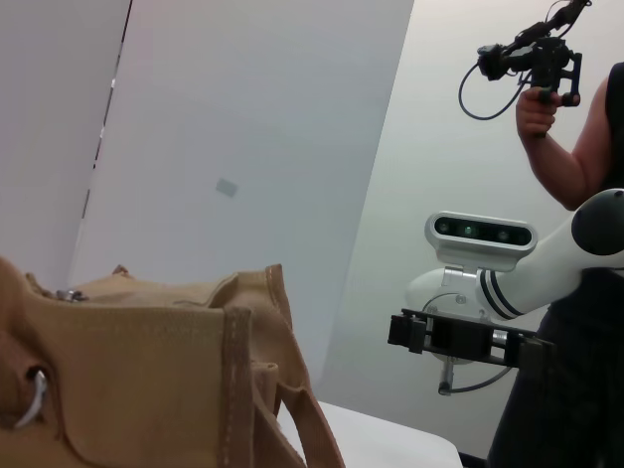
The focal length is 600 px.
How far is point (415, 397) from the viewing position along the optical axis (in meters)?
1.816

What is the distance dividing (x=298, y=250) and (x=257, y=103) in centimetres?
21.7

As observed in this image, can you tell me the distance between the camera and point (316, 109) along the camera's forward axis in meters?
0.855

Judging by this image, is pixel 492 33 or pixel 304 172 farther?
pixel 492 33

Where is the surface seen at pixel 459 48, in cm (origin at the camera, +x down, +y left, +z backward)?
(-52.5, -41.6, -172.8)

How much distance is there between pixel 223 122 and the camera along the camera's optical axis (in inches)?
33.93

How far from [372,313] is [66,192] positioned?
3.668 feet

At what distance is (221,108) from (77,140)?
0.201m

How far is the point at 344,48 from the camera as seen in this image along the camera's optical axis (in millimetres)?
849

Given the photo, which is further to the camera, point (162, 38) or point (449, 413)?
point (449, 413)

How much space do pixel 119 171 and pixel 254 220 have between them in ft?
0.677

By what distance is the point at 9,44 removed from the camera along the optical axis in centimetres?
64.5

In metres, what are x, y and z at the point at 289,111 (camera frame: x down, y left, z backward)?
(-0.173, 0.032, -0.857)

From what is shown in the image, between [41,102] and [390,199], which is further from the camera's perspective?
[390,199]

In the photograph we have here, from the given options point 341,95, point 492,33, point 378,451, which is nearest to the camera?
point 378,451

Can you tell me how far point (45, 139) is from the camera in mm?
758

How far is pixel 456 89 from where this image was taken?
68.43 inches

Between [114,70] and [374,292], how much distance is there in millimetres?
1096

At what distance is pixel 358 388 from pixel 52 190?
1.230 meters

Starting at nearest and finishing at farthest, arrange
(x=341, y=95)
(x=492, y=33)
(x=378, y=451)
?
1. (x=378, y=451)
2. (x=341, y=95)
3. (x=492, y=33)

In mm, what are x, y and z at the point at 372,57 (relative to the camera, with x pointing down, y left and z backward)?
(-247, -84, -848)

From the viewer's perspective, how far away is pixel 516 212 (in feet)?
5.733

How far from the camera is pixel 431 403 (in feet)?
5.966
